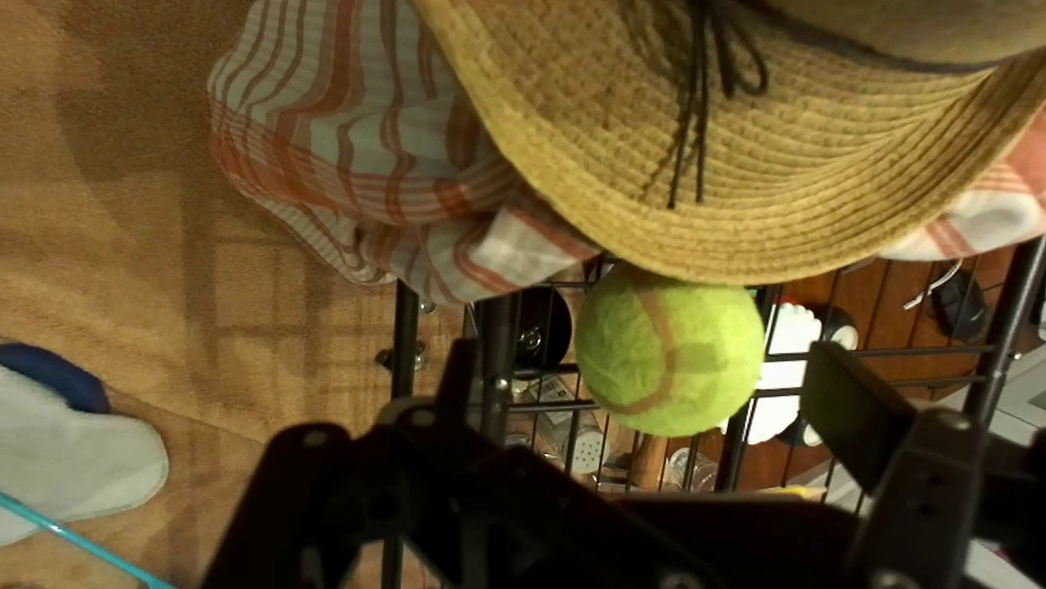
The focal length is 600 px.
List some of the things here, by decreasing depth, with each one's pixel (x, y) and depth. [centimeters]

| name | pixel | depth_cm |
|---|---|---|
| white slipper | [64, 464] | 44.6 |
| teal thin stick | [9, 503] | 43.8 |
| black wire rack | [1004, 336] | 31.5 |
| striped cloth | [346, 121] | 21.0 |
| straw hat | [726, 141] | 17.3 |

